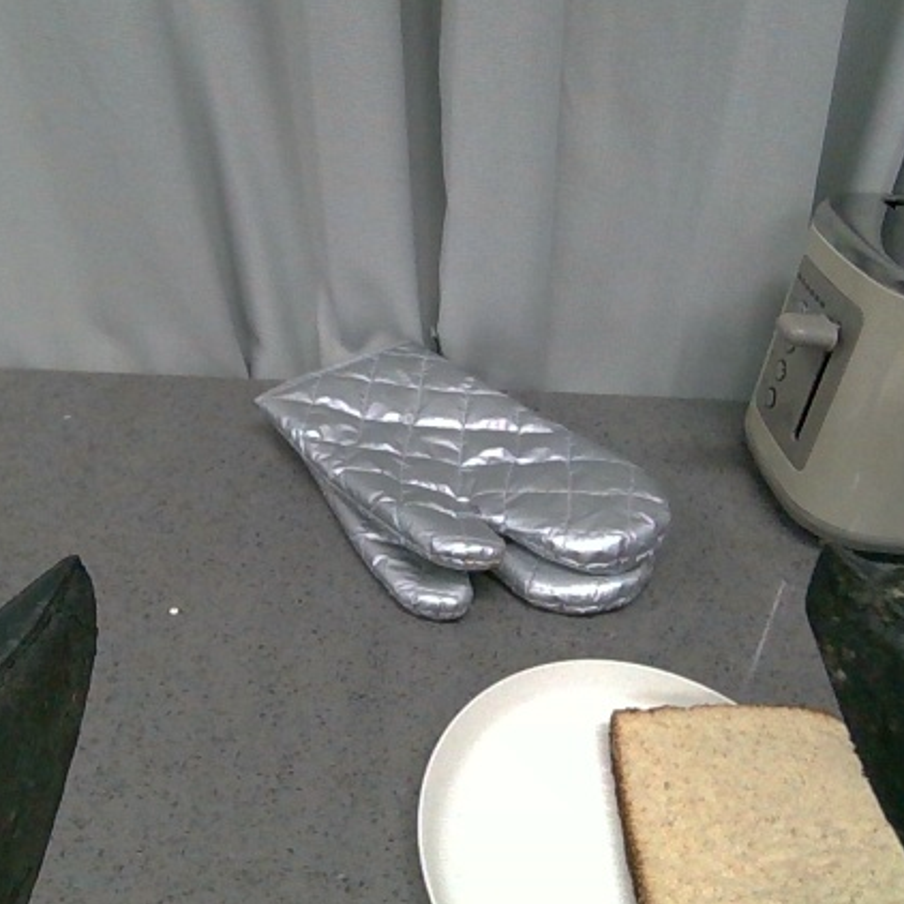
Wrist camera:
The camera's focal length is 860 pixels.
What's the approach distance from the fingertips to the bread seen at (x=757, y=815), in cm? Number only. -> 15.5
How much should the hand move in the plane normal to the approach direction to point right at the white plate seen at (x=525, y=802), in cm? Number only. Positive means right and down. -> [6.6, 28.1]
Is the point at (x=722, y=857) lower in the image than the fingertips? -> yes
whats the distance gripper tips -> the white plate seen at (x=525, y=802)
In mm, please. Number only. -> 336
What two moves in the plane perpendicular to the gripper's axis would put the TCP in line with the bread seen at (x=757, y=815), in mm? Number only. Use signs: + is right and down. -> [163, 268]
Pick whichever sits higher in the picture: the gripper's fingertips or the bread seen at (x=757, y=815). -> the gripper's fingertips
